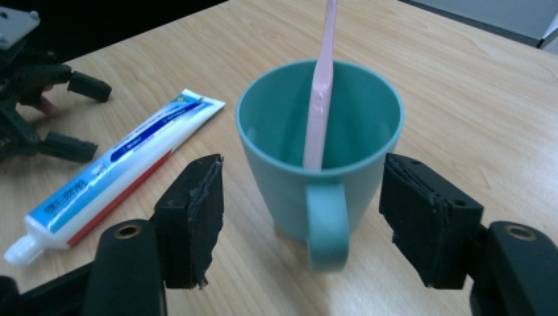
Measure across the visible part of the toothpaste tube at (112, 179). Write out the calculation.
Real span ≈ 3.7 cm
Endpoints: (97, 160), (126, 196)
Span in the image = √((126 − 97)² + (196 − 160)²) = 46 px
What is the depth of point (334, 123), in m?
0.204
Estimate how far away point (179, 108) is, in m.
0.291
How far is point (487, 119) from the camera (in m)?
0.265
